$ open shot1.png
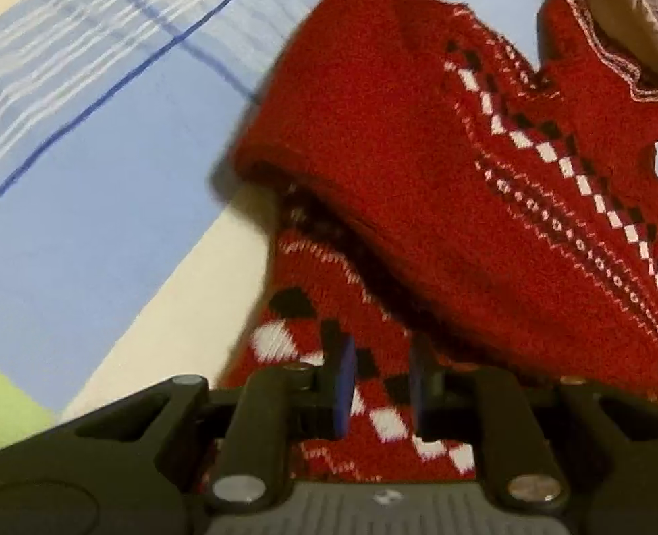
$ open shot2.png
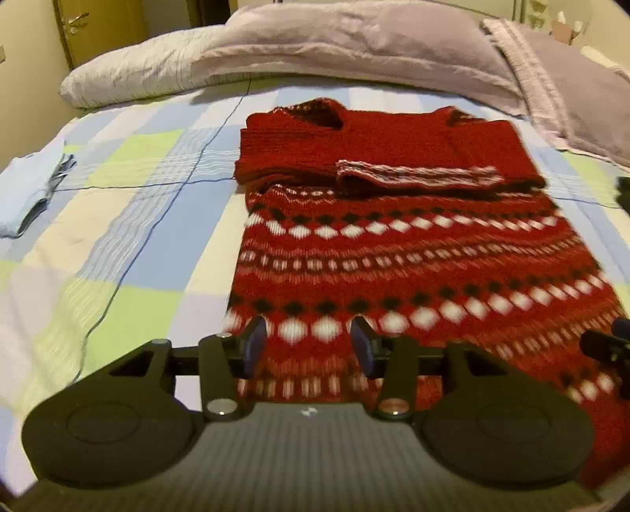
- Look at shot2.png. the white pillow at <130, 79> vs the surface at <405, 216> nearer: The surface at <405, 216>.
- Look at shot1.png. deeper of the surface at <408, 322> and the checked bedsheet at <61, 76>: The surface at <408, 322>.
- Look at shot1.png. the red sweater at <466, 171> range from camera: 26.4cm.
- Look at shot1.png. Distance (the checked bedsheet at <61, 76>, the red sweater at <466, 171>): 20.5cm.
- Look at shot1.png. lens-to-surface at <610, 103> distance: 36.6cm.
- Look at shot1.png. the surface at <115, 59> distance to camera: 19.9cm.
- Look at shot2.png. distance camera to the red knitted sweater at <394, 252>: 24.5cm.
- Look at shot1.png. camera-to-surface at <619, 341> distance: 31.0cm.
